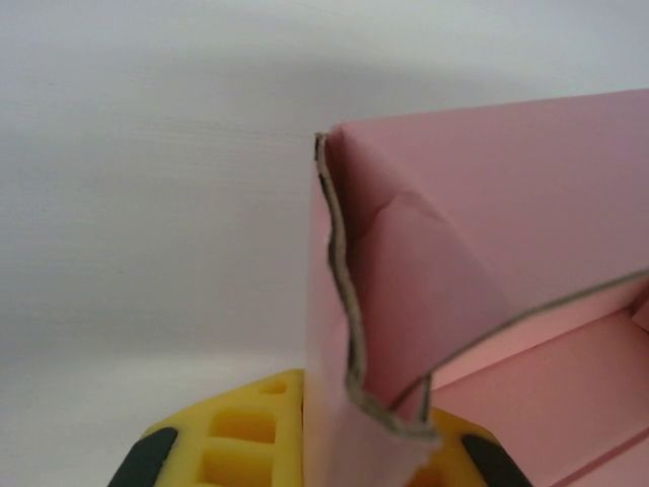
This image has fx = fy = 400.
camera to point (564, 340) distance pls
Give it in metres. Looks like 0.149 m.
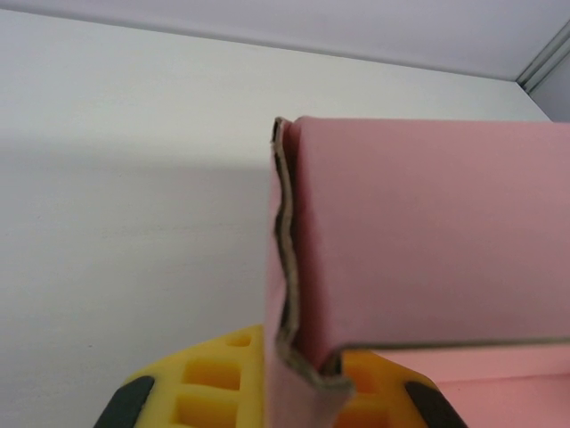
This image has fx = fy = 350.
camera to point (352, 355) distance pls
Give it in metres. Looks like 0.073 m.
